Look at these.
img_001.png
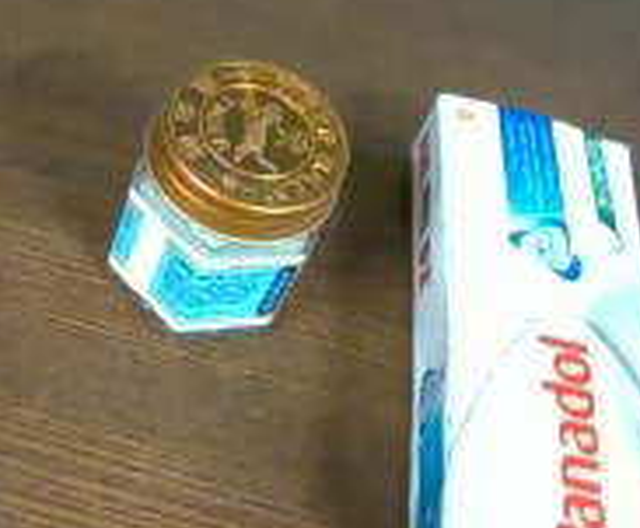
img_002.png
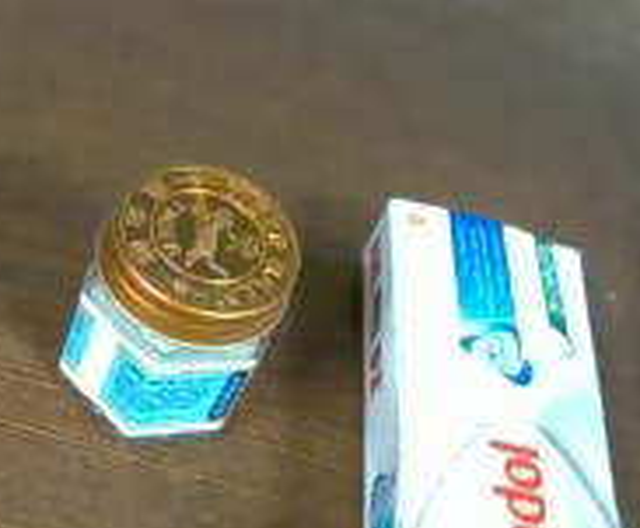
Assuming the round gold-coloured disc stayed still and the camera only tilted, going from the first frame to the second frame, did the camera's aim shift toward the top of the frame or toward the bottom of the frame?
Toward the top of the frame.
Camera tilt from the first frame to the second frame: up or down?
Up.
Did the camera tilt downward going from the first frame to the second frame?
No.
